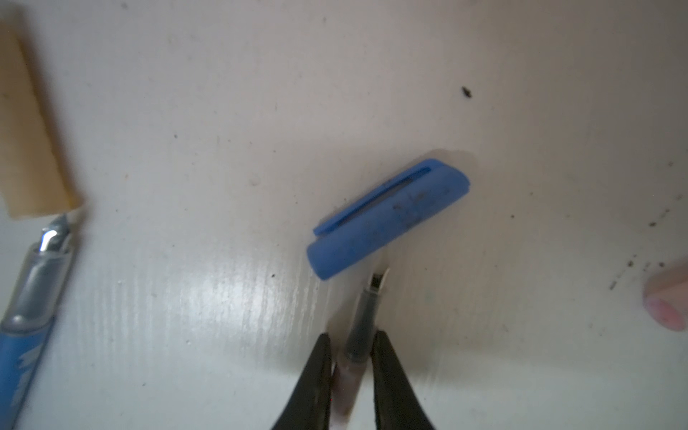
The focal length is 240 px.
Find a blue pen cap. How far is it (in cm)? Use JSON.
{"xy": [431, 185], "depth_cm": 7.9}
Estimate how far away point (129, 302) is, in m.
0.090
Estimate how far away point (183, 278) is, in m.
0.090
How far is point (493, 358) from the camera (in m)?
0.100
